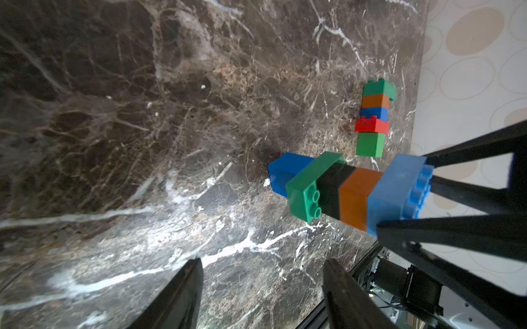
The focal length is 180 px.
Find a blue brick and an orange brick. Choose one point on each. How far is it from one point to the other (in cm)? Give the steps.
Blue brick: at (284, 168), depth ≈ 17.9 cm
Orange brick: at (359, 184), depth ≈ 13.4 cm
Difference across the image ≈ 5.0 cm
Depth difference = 17.9 − 13.4 = 4.5 cm
Straight-line distance = √(difference across the image² + depth difference²) = √(5.0² + 4.5²) = 6.7 cm
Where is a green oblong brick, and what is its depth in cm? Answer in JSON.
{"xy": [300, 187], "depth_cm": 14.7}
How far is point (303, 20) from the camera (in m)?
0.203
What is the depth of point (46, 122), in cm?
9.3
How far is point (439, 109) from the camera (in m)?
0.574
